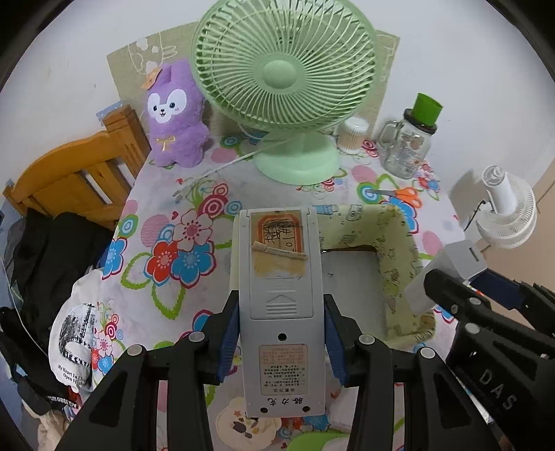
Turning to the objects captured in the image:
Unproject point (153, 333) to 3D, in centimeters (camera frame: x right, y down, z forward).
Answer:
(-18.0, 13.1, 24.6)

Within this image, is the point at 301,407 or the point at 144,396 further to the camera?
the point at 301,407

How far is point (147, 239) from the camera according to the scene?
0.319 m

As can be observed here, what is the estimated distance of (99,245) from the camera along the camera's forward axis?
605 mm

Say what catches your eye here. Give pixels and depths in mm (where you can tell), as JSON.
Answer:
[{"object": "purple plush toy", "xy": [173, 118], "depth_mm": 309}, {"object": "green desk fan", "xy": [284, 80], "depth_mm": 173}, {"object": "printed white bag", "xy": [75, 343]}, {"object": "wooden chair", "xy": [69, 173]}, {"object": "grey remote control", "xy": [279, 295], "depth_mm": 106}]

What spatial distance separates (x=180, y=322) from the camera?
0.847 feet

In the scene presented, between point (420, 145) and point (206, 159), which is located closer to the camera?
point (420, 145)

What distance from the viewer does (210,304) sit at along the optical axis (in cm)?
27.2

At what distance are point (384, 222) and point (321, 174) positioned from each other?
0.575 ft

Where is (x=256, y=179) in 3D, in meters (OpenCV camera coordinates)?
(-0.043, -0.116, 0.383)

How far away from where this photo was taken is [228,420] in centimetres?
19.2

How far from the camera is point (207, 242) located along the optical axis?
0.318 meters

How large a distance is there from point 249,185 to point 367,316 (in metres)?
0.291

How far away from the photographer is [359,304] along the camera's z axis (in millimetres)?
268

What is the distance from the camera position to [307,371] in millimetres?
95

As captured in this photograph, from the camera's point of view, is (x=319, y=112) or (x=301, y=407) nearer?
(x=301, y=407)

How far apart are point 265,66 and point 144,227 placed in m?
0.324

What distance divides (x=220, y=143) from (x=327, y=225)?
0.343m
